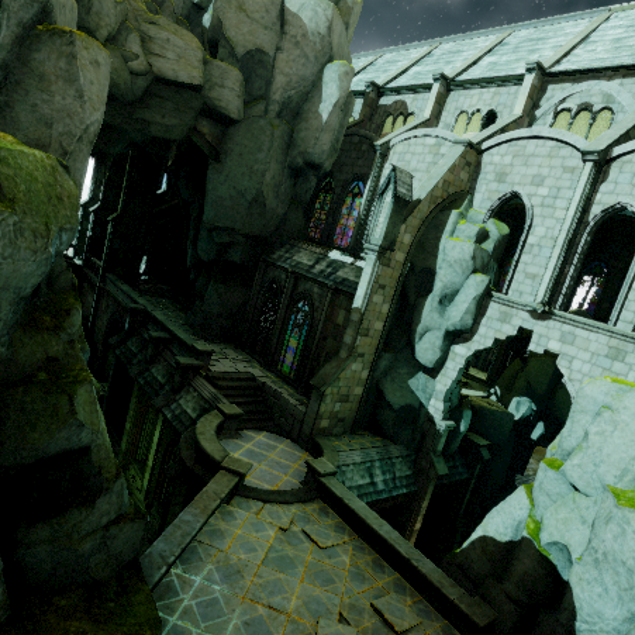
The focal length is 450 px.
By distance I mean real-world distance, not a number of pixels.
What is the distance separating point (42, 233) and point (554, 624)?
14392 mm

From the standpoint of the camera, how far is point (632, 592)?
8862 millimetres

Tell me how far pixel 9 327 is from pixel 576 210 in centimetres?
1871

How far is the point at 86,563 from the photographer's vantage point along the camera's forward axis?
8.97 metres

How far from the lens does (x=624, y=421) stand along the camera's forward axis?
11085 millimetres

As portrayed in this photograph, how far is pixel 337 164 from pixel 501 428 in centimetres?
2030

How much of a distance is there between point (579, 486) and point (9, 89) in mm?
16900

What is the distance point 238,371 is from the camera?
2392cm

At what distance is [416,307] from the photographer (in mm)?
21395

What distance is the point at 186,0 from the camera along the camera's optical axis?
32.1 metres

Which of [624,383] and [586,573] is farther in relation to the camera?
[624,383]

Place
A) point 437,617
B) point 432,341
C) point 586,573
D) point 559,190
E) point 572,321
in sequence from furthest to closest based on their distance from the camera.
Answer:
point 432,341 → point 559,190 → point 572,321 → point 437,617 → point 586,573

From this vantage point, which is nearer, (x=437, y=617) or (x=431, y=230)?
(x=437, y=617)

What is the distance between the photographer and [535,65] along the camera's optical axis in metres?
22.4

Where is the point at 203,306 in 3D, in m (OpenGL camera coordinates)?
(-7.02, 0.67, -28.29)

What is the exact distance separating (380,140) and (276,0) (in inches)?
355

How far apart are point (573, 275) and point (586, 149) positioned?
15.6 ft

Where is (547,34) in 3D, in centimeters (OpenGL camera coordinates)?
(1379, 1690, -2691)

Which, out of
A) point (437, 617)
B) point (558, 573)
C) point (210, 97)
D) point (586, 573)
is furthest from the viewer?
point (210, 97)

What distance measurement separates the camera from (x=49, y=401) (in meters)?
8.47

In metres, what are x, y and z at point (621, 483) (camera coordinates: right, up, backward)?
(7.38, -4.03, -10.56)

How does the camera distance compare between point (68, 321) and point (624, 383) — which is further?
point (624, 383)

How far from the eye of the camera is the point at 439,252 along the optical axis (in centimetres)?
2095
